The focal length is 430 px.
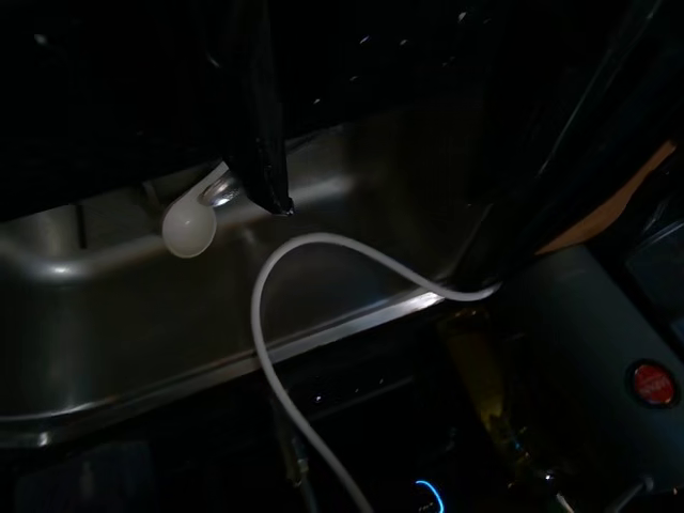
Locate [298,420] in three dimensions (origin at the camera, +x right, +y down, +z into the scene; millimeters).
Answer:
(-52, 177, 478)

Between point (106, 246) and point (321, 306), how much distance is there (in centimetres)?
27.8

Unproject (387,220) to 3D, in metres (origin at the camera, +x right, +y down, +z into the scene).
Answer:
(0.054, -0.057, 0.532)

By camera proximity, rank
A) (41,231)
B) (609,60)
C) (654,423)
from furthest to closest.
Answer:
(41,231)
(654,423)
(609,60)

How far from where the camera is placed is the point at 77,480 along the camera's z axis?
0.480m

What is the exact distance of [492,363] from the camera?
563 millimetres

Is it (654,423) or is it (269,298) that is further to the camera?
(269,298)

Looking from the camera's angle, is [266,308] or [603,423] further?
[266,308]

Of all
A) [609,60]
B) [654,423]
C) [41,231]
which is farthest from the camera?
[41,231]

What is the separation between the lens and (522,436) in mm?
523

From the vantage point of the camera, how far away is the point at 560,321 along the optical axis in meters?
0.449

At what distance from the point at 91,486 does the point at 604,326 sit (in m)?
0.595

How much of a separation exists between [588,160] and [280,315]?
0.365 meters

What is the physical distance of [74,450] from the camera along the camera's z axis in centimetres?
49.0

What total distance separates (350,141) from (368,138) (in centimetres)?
2.5

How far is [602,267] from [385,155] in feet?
0.938

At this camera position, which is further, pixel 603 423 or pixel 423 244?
pixel 423 244

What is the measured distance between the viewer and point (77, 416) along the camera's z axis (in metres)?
0.464

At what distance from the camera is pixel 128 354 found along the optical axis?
495 mm

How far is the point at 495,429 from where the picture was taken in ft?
1.735

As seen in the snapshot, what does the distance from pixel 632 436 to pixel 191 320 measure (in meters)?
0.487

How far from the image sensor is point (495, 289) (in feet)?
1.658

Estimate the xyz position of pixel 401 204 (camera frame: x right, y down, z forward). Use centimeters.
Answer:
(7.0, -7.5, 52.1)
